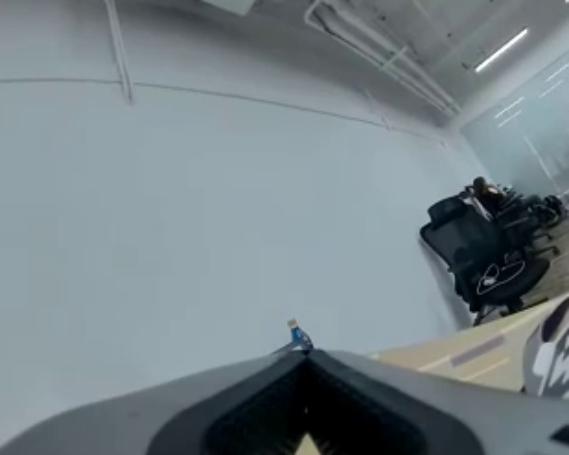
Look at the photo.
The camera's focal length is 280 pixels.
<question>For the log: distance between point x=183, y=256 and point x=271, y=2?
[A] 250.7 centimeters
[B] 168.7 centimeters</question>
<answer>A</answer>
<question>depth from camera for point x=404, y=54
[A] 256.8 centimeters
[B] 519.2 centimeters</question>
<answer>A</answer>
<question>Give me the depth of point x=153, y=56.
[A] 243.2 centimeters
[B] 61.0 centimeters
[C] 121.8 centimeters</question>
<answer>C</answer>
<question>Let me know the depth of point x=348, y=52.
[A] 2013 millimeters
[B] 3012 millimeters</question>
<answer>B</answer>
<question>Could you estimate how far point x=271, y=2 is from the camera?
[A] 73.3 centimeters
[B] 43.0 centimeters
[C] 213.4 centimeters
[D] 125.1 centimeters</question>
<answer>C</answer>
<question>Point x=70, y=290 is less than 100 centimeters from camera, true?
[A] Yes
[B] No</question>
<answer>A</answer>
